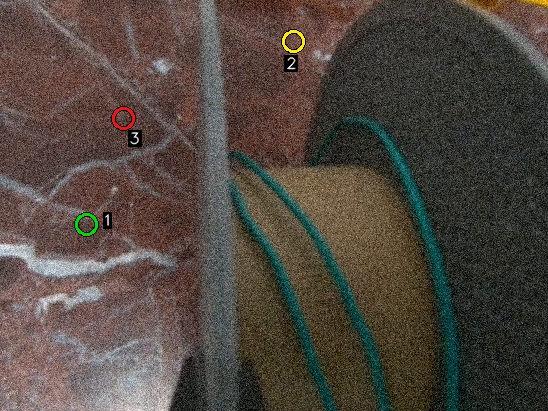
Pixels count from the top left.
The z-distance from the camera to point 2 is 27 centimeters.
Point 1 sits 23 centimeters from the camera.
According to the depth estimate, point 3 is 23 centimeters from the camera.
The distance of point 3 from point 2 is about 13 centimeters.
